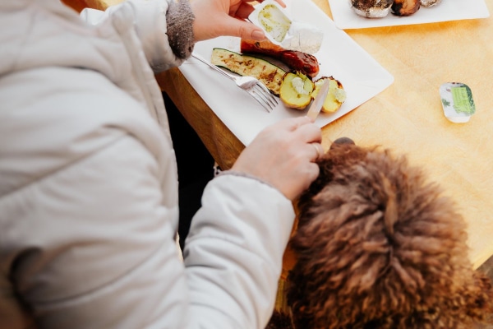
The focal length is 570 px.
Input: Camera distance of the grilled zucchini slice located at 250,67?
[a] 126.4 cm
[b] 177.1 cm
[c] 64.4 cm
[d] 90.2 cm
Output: d
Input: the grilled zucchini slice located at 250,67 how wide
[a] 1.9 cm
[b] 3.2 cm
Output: b
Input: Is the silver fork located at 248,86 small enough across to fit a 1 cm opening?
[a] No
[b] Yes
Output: a
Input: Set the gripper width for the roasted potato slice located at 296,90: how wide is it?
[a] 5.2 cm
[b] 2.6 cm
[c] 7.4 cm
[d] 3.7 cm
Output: a
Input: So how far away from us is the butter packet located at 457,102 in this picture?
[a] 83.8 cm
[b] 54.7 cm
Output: a
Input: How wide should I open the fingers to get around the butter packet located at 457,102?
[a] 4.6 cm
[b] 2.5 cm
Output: a
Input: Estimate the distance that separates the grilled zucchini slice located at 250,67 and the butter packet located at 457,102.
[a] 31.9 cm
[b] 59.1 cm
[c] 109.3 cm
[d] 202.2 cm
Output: a
